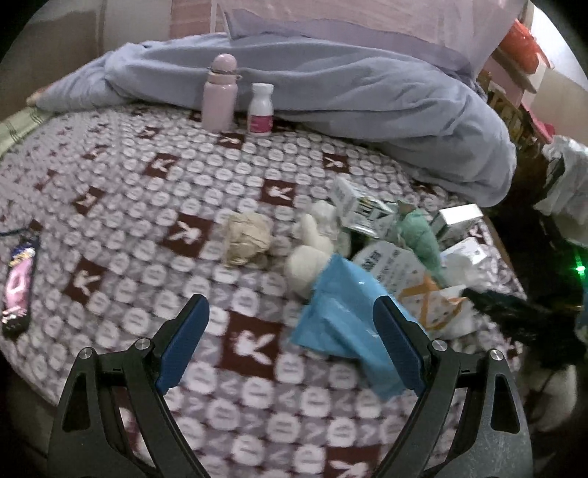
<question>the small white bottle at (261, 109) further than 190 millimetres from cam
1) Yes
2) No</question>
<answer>1) Yes</answer>
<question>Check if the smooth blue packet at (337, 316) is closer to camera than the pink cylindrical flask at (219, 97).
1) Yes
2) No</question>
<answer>1) Yes</answer>
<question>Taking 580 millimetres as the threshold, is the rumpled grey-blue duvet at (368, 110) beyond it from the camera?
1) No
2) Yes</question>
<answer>1) No</answer>
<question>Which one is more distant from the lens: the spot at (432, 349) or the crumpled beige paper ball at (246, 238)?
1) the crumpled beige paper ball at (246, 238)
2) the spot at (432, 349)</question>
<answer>1) the crumpled beige paper ball at (246, 238)</answer>
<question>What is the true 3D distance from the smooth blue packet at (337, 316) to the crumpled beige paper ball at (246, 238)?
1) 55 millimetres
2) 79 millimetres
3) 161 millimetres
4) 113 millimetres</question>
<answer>4) 113 millimetres</answer>
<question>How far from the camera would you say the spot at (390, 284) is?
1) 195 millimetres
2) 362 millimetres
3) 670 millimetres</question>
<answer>1) 195 millimetres</answer>
